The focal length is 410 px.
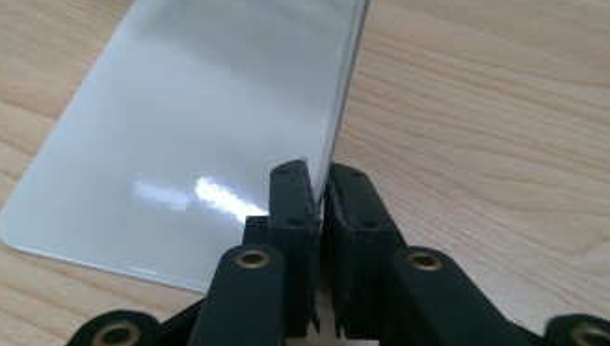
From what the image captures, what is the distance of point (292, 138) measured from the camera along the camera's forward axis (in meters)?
0.13

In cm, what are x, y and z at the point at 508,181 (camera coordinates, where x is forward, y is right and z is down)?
(12.7, 6.2, 0.3)

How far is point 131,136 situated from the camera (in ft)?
0.41

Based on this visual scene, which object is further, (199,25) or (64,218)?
(199,25)

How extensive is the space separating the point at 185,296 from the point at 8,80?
0.10 metres

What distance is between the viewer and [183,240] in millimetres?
109

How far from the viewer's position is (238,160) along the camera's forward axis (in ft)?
0.41

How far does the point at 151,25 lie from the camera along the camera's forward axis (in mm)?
153

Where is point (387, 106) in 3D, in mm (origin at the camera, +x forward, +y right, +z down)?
(140, 28, -22)

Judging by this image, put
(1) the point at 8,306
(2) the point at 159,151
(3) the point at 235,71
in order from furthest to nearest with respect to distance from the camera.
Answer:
(3) the point at 235,71, (2) the point at 159,151, (1) the point at 8,306

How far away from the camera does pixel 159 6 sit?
0.16m

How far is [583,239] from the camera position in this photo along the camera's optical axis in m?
0.12

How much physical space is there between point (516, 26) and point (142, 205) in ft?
0.52

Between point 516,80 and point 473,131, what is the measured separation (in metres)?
0.03

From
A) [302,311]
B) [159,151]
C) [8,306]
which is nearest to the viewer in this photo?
[302,311]

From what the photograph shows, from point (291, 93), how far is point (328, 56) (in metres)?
0.02

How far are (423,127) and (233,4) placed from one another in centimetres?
8.9

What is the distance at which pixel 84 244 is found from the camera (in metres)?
0.11

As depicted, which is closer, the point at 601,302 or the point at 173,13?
the point at 601,302

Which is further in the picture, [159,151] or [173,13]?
[173,13]

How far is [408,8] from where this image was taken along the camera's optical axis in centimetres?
16.9

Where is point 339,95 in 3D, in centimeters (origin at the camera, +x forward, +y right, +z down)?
(14.1, 1.2, -2.7)

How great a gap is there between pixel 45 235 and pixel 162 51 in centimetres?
7.6
